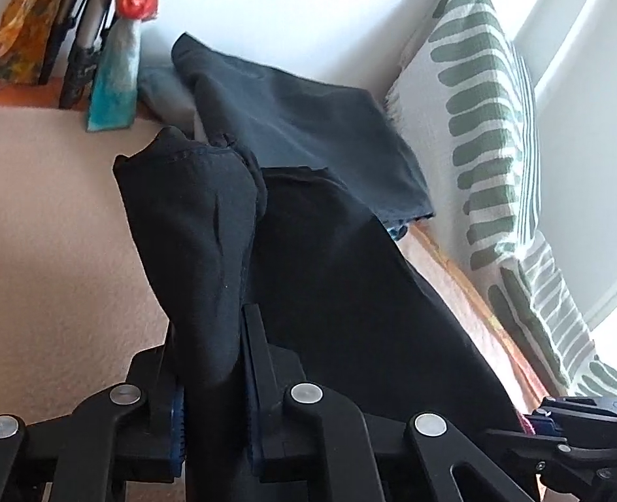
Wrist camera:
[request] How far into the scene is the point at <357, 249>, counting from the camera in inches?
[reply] 7.1
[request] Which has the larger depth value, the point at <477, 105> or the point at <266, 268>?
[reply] point at <477, 105>
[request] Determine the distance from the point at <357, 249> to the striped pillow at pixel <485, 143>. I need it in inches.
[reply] 19.2
